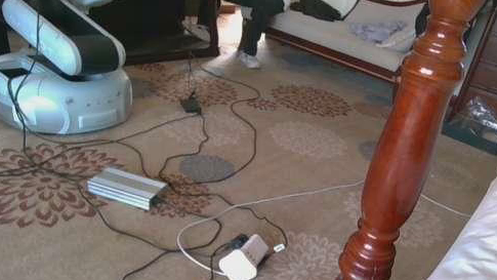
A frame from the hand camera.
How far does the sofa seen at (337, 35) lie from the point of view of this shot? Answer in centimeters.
309.7
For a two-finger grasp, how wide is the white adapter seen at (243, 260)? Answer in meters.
0.089
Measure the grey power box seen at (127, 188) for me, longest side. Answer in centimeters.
25.4
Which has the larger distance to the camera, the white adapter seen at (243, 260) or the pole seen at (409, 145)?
white adapter
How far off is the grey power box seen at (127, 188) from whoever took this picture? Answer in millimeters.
1503
